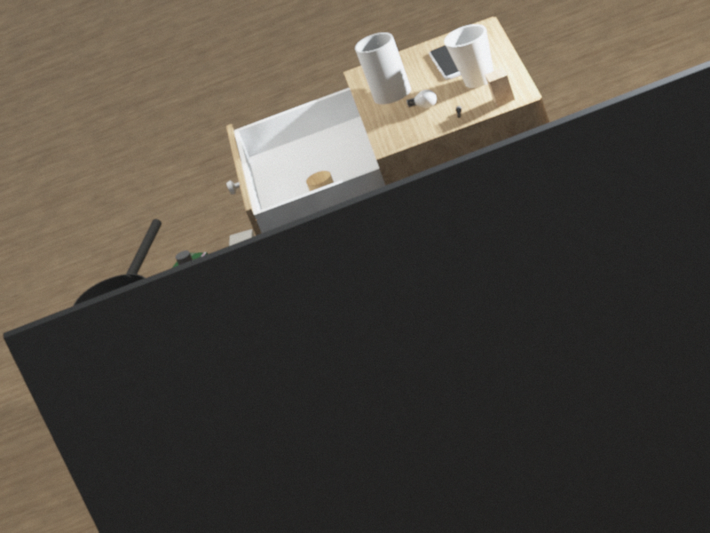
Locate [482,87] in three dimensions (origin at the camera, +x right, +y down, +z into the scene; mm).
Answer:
(240, -337, 3971)

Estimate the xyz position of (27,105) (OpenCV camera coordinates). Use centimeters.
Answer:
(-115.6, -57.0, 745.3)

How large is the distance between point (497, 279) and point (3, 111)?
4.033m

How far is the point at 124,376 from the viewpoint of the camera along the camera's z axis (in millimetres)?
3733

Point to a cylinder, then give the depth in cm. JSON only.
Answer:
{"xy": [319, 180], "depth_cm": 401.1}

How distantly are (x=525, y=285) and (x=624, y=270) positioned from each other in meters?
0.183

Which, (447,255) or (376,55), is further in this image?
(376,55)

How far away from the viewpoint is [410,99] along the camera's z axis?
4.029 metres

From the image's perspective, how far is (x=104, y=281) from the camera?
4461 mm

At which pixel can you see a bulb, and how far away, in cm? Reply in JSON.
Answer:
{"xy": [422, 99], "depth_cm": 395.1}

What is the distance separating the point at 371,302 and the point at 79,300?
911 millimetres

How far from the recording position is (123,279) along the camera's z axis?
4.459 meters

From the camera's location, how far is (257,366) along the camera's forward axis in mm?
3771

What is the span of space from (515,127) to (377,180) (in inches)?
10.70

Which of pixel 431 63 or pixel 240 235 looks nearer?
pixel 431 63

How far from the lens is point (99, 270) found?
620.5 cm

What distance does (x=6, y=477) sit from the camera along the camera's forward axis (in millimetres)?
5403

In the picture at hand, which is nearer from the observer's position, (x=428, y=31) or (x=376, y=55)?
(x=376, y=55)

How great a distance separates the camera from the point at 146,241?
14.806 feet
